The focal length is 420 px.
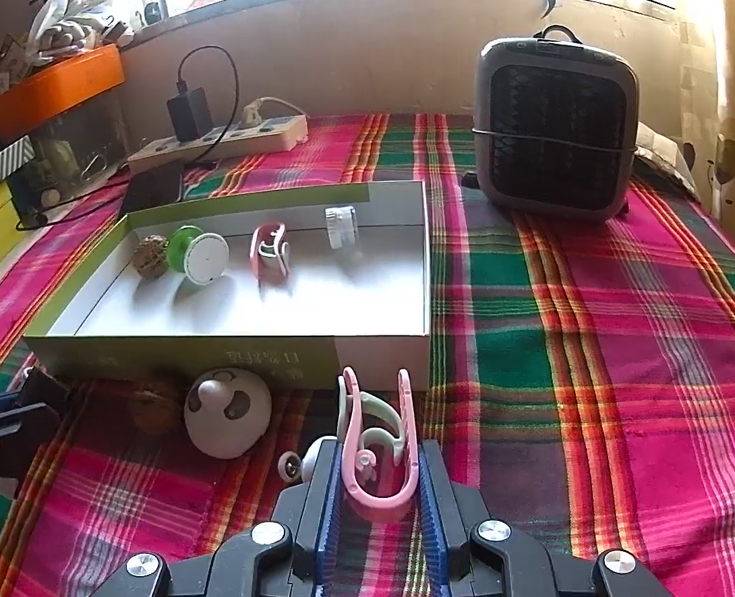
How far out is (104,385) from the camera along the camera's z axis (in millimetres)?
202

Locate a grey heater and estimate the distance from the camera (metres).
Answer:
(555, 129), 0.245 metres

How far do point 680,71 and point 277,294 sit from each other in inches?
25.49

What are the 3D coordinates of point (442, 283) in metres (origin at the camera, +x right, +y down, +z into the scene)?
(0.044, -0.009, 0.240)

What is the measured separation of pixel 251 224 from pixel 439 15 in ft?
1.393

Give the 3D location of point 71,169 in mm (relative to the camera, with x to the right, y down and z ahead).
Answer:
(-461, -218, 508)

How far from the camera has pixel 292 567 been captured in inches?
2.62

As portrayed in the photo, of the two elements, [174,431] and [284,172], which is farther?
[284,172]

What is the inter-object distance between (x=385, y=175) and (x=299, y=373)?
24.2cm

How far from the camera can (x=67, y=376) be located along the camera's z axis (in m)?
0.208

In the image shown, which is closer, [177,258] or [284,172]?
[177,258]

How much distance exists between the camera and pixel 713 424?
0.143 metres

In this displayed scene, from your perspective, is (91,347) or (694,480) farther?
(91,347)

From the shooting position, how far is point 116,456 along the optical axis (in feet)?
0.543

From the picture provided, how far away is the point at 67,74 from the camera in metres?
0.417

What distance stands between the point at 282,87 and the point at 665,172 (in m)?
0.528

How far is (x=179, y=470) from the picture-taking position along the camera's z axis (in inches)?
6.27

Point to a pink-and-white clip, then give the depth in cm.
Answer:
(377, 443), 11.0 cm

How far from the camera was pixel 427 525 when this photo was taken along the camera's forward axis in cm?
8.2
